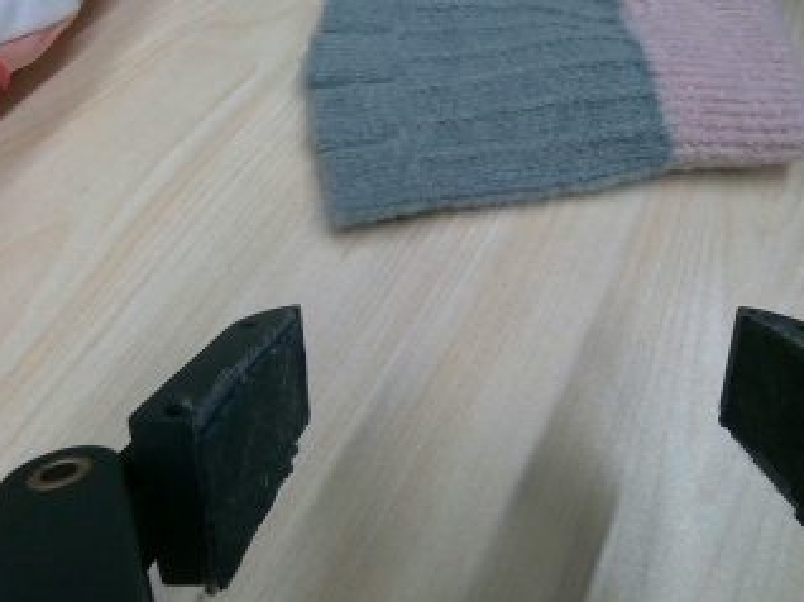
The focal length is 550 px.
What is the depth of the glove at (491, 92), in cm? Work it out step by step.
Actual size ≈ 15.4 cm
Edges: (309, 118), (797, 49)
Size in pixels = √((797 - 309)² + (118 - 49)²) = 493 px
Depth = focal length · actual size / size in pixels = 550 · 15.4 / 493 = 17.2 cm
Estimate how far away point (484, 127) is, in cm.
15.8
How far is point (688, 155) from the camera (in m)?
0.162
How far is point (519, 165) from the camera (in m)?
0.156
